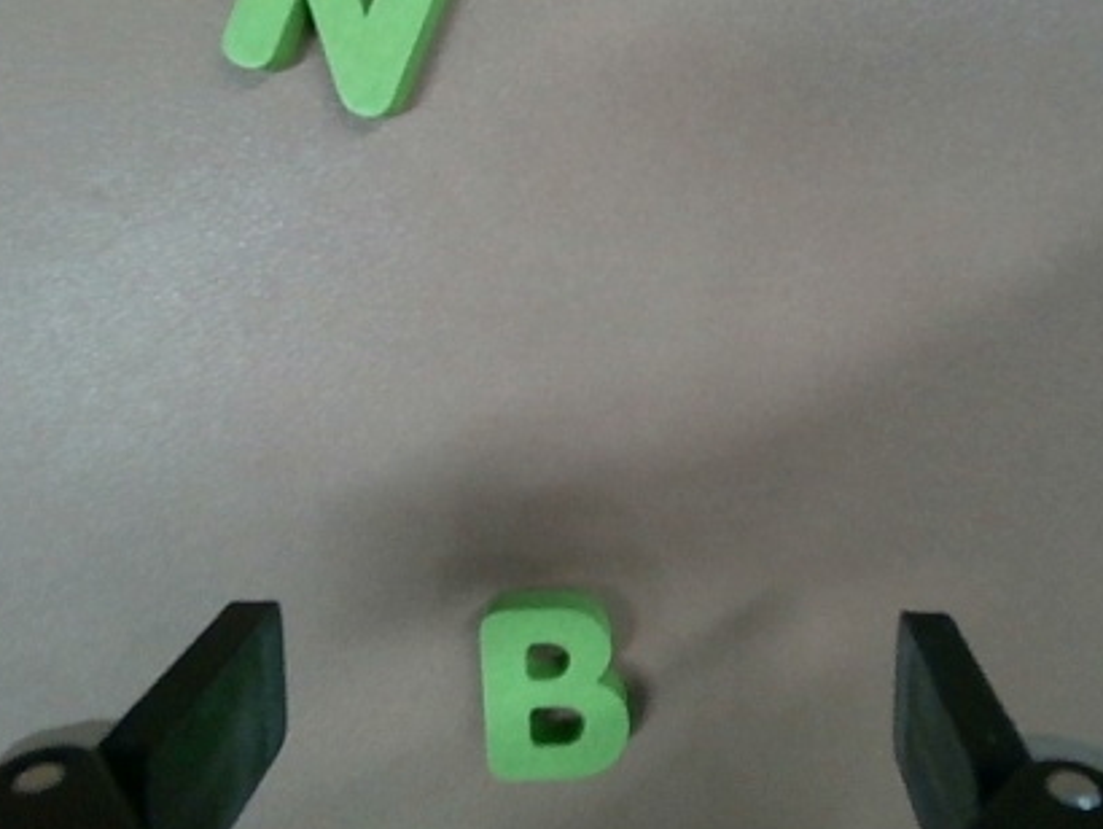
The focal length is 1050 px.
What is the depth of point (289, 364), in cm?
18.0
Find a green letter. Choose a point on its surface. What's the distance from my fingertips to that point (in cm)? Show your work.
Where the fingertips would meet: pixel (591, 661), depth ≈ 16.4 cm
Green letter: pixel (555, 706), depth ≈ 17.9 cm
Forward = object depth - fingertip depth = 17.9 - 16.4 = 1.5 cm
Right of the fingertips ≈ -0.7 cm
Down from the fingertips ≈ 1.4 cm
Total distance = √(forward² + right² + down²) = √(1.5² + (-0.7)² + 1.4²) = 2.2 cm
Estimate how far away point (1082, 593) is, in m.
0.19
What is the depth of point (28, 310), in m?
0.18
